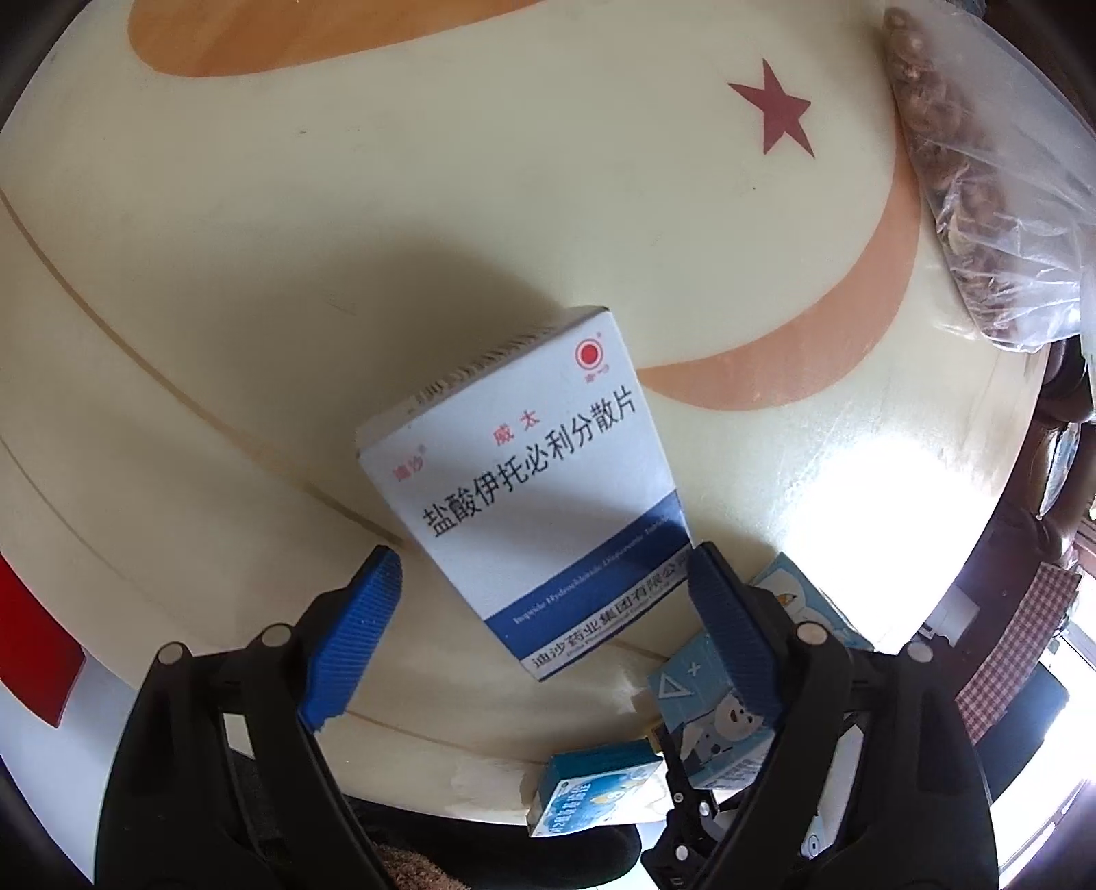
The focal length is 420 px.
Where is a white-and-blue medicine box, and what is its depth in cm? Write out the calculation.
Pixel: (527, 479)
Endpoints: (435, 563), (657, 435)
Span in the image = √((657 − 435)² + (563 − 435)²) = 256 px
Real span ≈ 6.1 cm
Depth = focal length × real span / span in the image = 420 × 6.1 / 256 = 10.0 cm
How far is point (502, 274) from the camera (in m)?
0.10
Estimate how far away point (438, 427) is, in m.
0.09
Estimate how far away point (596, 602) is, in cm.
11.0
